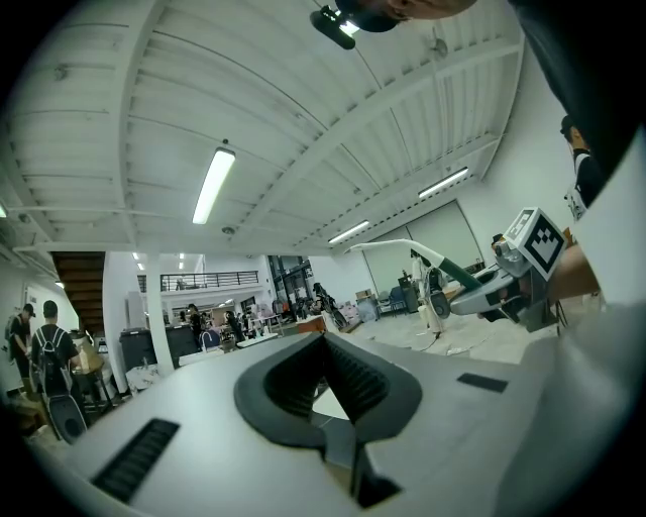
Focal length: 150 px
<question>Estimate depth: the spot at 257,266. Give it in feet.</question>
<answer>17.2</answer>
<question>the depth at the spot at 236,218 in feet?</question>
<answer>8.1</answer>
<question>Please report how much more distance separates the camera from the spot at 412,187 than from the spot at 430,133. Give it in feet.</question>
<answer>4.5</answer>
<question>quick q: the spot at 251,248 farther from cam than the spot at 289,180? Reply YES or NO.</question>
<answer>YES</answer>
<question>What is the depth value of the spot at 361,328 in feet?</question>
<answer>13.2</answer>
